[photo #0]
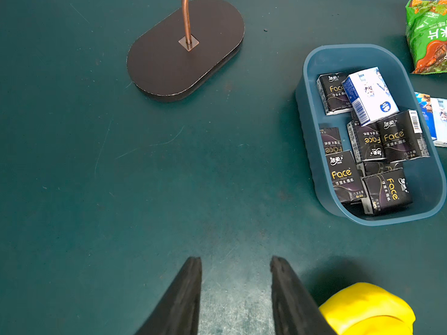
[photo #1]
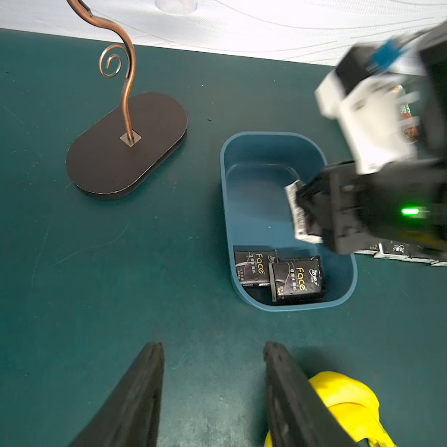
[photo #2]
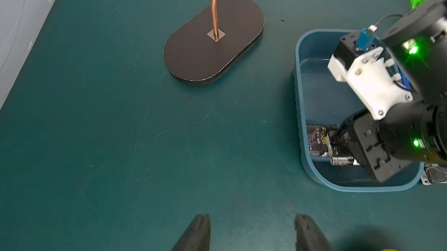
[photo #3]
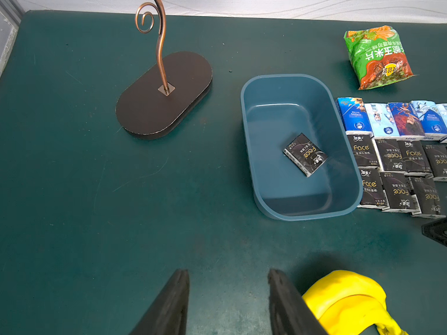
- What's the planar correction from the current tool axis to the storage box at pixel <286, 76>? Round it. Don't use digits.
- right: ten centimetres and up: seven centimetres
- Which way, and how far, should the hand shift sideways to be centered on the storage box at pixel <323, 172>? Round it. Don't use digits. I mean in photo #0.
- right: eleven centimetres
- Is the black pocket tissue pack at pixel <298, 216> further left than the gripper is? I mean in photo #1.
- no
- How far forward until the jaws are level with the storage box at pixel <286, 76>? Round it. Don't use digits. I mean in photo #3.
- thirty-two centimetres
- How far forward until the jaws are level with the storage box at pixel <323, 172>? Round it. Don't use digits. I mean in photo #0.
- sixteen centimetres
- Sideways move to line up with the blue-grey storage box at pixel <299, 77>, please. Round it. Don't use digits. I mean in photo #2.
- right: seven centimetres
